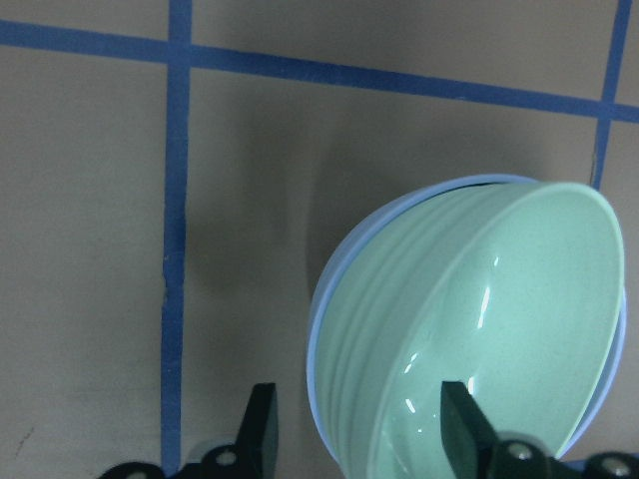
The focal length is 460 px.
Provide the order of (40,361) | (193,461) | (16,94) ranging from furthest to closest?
(193,461)
(40,361)
(16,94)

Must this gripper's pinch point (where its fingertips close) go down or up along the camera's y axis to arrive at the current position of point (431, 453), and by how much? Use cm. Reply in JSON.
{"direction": "down", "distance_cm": 4.7}

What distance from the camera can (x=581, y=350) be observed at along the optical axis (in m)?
0.23

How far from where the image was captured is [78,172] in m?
0.21

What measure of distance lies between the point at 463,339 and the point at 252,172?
144 mm

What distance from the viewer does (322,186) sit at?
0.776 ft

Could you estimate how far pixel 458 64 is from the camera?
24.3 cm

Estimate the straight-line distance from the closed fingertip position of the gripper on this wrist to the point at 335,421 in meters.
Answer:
0.01

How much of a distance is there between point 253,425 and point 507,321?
165 mm

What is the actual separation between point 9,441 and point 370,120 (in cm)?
23.8

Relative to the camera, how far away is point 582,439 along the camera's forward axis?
0.32m

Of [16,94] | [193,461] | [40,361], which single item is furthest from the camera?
[193,461]

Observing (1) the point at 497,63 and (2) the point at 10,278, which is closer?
(2) the point at 10,278

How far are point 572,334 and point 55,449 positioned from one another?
26.3 cm

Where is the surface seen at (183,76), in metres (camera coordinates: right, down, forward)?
(-0.063, -0.075, 0.211)

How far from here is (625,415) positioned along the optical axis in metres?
0.33

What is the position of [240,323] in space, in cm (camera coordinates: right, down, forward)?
(-4.3, 4.3, 24.0)

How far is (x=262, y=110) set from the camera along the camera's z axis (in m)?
0.22

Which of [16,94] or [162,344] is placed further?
[162,344]

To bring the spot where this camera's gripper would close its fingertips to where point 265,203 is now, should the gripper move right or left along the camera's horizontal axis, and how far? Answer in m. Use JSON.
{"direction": "left", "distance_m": 0.041}

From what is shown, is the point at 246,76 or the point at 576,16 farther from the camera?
the point at 576,16

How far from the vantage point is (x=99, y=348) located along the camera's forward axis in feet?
0.74

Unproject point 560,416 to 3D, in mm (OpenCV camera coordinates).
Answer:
(116, 86, 226)

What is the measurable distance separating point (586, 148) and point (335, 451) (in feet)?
0.74

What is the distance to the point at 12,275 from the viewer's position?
20.9cm

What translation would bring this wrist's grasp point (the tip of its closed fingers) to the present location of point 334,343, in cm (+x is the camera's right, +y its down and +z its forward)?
(-0.8, -2.0, 1.1)

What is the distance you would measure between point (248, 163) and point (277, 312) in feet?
0.26
